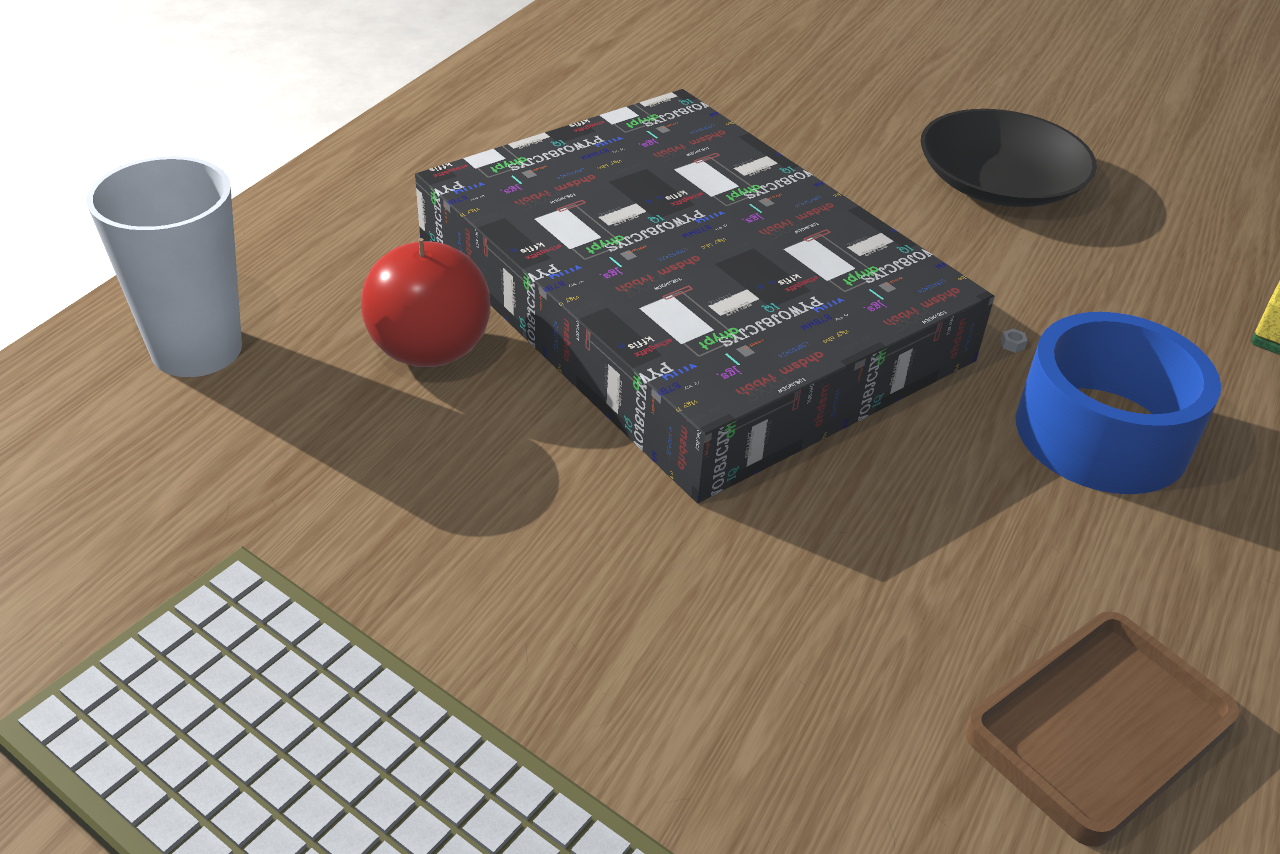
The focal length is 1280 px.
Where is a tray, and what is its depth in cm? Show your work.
Location: (1100, 726)
Opposite edges: (1042, 656), (1163, 791)
Apparent span = √((1163 − 1042)² + (791 − 656)²) = 181 px
Actual span ≈ 7.4 cm
Distance from the camera = focal length × actual span / apparent span = 1280 × 7.4 / 181 = 52.3 cm
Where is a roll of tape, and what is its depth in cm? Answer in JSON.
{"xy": [1130, 373], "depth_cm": 71.2}
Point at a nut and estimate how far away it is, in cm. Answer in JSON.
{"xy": [1014, 340], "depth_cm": 74.6}
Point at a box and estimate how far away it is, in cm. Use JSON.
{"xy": [702, 285], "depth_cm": 70.3}
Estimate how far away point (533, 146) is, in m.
0.804
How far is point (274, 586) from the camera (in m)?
0.575
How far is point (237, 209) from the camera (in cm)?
82.3
